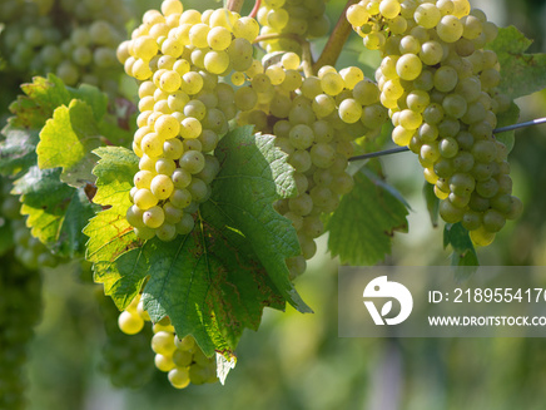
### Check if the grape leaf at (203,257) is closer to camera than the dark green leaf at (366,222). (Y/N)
Y

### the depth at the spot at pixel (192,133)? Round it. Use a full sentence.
The spot at pixel (192,133) lies at roughly 62 cm from the camera.

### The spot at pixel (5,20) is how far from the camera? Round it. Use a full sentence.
The spot at pixel (5,20) has a depth from the camera of 83 cm.

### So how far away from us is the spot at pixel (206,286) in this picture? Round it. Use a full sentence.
The spot at pixel (206,286) lies at roughly 65 cm from the camera.

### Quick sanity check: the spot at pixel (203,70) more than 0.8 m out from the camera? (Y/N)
N

